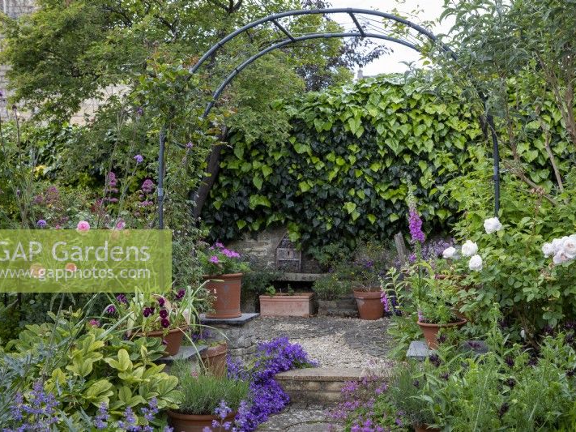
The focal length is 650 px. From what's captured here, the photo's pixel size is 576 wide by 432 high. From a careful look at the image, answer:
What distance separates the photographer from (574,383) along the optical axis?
278 cm

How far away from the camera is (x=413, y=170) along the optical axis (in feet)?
23.3

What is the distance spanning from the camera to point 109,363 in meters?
2.99

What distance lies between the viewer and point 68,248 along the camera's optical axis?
3.91m

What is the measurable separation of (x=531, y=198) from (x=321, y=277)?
3.39 metres

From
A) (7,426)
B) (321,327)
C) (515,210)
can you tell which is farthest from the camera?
(321,327)

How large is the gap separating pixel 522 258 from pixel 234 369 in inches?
73.4

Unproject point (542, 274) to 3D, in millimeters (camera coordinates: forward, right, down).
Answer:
(3134, 1238, 284)

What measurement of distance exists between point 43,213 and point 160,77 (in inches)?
52.3

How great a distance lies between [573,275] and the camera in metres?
3.15

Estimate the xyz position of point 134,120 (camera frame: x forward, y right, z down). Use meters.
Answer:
(4.80, -1.13, -0.70)

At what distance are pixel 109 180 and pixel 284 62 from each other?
3.36m

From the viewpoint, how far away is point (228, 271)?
5.02 metres

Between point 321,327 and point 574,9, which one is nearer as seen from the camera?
point 574,9

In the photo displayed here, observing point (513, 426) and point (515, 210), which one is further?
point (515, 210)

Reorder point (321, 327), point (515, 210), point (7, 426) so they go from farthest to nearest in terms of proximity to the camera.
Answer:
point (321, 327), point (515, 210), point (7, 426)

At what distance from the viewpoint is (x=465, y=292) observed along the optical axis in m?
3.43

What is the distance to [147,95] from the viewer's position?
407cm

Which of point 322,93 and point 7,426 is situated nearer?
point 7,426

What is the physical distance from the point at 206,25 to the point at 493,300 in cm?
473

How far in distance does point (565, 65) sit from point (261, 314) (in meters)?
4.55

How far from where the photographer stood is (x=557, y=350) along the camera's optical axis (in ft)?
9.01

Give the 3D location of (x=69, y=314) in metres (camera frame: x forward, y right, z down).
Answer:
(3.44, -1.15, 0.52)
